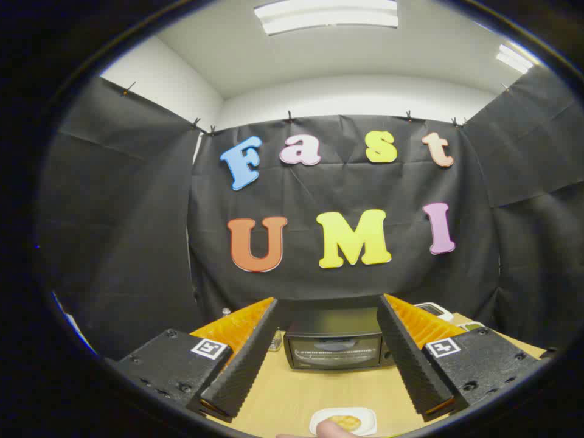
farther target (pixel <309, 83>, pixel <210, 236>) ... Pixel <309, 83>.
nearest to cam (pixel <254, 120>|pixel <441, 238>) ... Pixel <441, 238>.
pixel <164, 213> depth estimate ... 90.2 centimeters.
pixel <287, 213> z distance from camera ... 100.4 centimeters.
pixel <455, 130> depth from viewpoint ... 95.4 centimeters.
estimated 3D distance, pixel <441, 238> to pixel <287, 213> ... 80.2 centimeters.
